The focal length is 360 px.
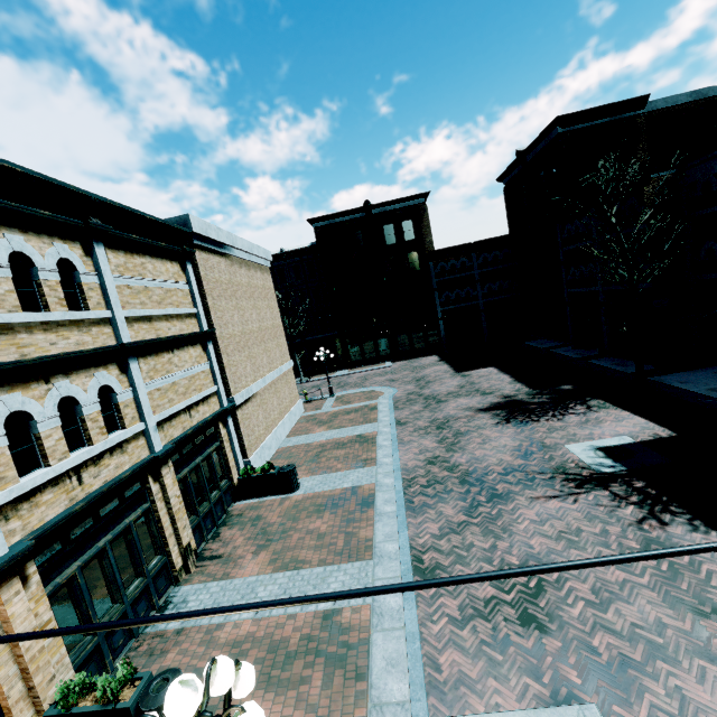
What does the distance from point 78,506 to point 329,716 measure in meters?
5.60

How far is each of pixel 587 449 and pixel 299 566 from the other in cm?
973

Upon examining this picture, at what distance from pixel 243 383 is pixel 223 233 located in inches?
261

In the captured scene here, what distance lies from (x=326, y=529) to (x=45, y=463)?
22.1ft

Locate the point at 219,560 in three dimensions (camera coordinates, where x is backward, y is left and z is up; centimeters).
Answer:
(-981, 382, -553)

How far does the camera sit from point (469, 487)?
435 inches

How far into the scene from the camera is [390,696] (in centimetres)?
555

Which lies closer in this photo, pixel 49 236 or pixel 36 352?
pixel 36 352

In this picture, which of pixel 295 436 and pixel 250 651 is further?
pixel 295 436

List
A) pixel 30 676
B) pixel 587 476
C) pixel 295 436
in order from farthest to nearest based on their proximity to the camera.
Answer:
pixel 295 436 → pixel 587 476 → pixel 30 676

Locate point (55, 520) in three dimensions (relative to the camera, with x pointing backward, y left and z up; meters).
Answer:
(-6.23, 5.27, -2.82)

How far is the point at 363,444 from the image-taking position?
52.4 ft

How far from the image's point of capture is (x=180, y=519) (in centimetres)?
948

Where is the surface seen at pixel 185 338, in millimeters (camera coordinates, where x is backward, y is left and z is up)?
(-11492, 5549, 628)

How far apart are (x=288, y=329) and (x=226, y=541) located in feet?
88.3

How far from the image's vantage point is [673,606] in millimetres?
6180

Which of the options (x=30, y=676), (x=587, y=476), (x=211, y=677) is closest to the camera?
(x=211, y=677)

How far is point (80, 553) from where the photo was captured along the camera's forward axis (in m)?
6.95

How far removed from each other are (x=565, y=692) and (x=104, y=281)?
1166 cm

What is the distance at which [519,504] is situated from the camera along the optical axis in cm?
976

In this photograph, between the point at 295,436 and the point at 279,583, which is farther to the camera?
the point at 295,436

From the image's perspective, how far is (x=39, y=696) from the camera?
550cm

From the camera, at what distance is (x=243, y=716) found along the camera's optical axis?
95.0 inches
